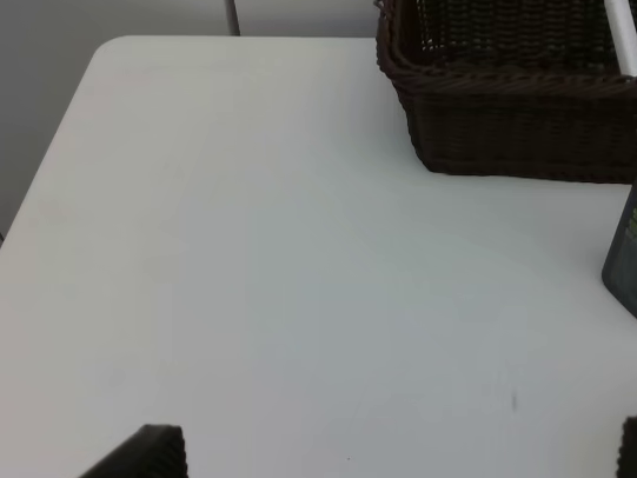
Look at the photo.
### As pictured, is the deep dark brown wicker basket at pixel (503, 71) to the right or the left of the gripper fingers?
right

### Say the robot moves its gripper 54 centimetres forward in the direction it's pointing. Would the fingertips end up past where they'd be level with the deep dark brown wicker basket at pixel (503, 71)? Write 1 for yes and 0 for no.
1

